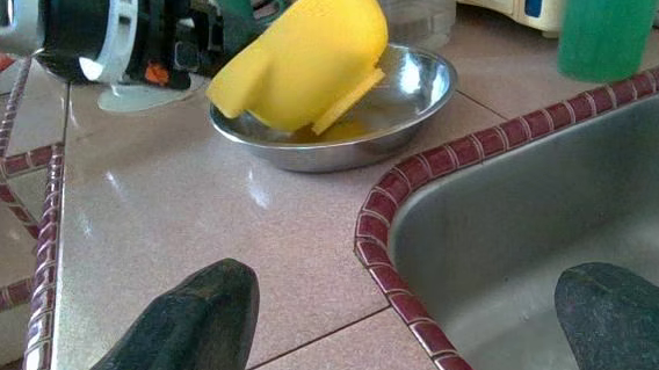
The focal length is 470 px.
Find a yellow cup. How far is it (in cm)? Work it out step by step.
Position in the image: (310, 66)
Opposite edges: (255, 115), (378, 5)
Size in pixels = sqrt((378 - 255)^2 + (115 - 5)^2) = 165 px
Real size: about 9.6 cm
Depth = focal length * real size / size in pixels = 470 * 9.6 / 165 = 27.3 cm
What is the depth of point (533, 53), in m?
0.382
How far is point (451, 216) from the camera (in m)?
0.305
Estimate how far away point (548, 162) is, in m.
0.324
